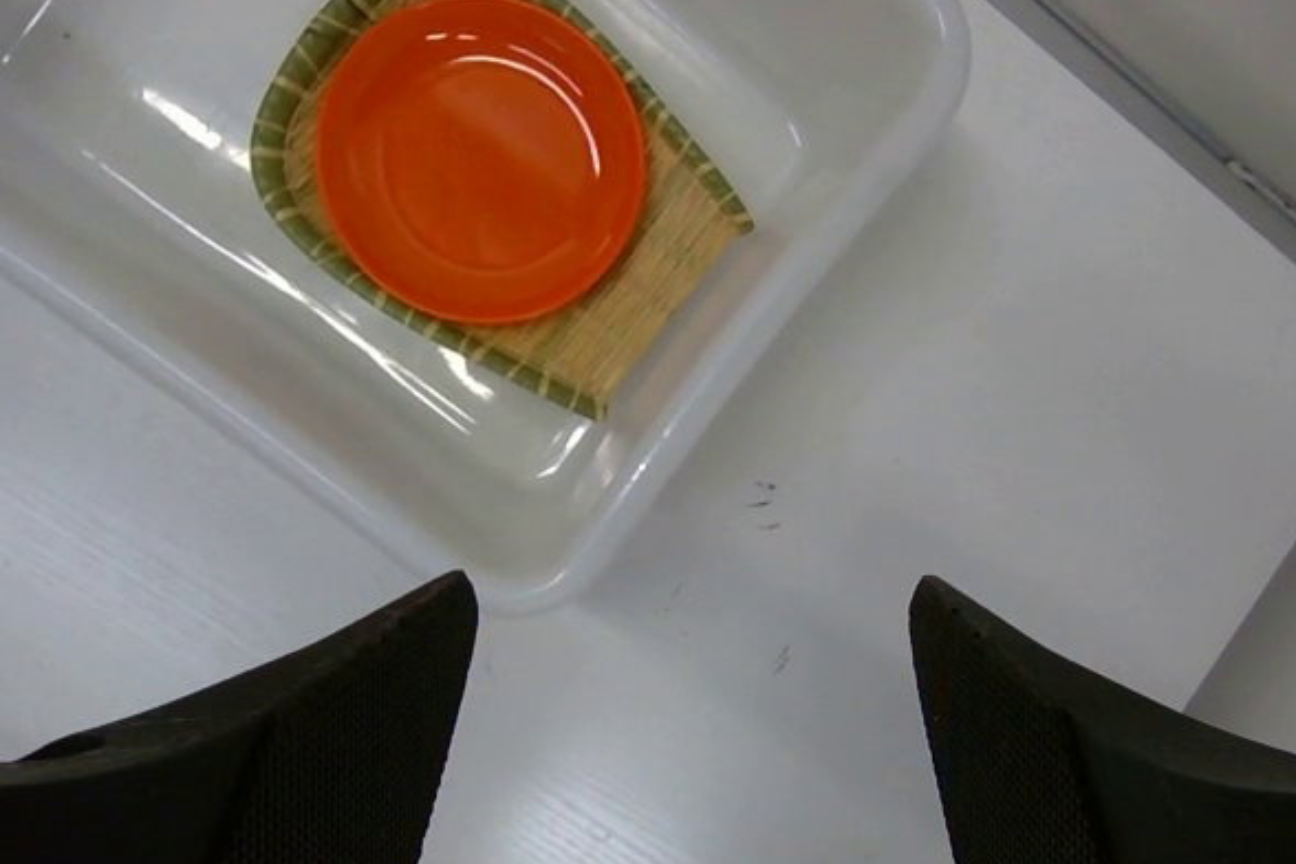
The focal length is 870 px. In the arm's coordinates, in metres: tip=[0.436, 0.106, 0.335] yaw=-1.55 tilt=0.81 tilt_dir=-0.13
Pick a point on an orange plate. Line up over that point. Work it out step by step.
Orange plate: pixel (481, 155)
Where the gripper would land: (635, 494)
Offset right in the image ≈ -0.067 m
Offset up in the image ≈ 0.154 m
Image right, in the arm's axes = (cos(yaw), sin(yaw)) = (cos(-1.55), sin(-1.55)) = (0.021, -1.000)
Image up, in the arm's axes = (-sin(yaw), cos(yaw)) = (1.000, 0.021)
Move = offset right × image right + offset up × image up = -0.067 × (0.021, -1.000) + 0.154 × (1.000, 0.021) = (0.153, 0.070) m
Goal = tip + move = (0.436, 0.106) + (0.153, 0.070) = (0.589, 0.176) m
Distance to move = √(0.153² + 0.070²) = 0.168 m
Lined up to begin with (within 0.02 m)? 0.168 ≥ 0.02, so no
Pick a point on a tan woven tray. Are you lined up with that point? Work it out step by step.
Tan woven tray: pixel (640, 287)
Where the gripper would land: (635, 494)
Offset right in the image ≈ 0.008 m
Offset up in the image ≈ 0.094 m
Image right, in the arm's axes = (cos(yaw), sin(yaw)) = (cos(-1.55), sin(-1.55)) = (0.021, -1.000)
Image up, in the arm's axes = (-sin(yaw), cos(yaw)) = (1.000, 0.021)
Move = offset right × image right + offset up × image up = 0.008 × (0.021, -1.000) + 0.094 × (1.000, 0.021) = (0.094, -0.006) m
Goal = tip + move = (0.436, 0.106) + (0.094, -0.006) = (0.530, 0.100) m
Distance to move = √(0.094² + (-0.006)²) = 0.094 m
Lined up (within 0.02 m)? 0.094 ≥ 0.02, so no
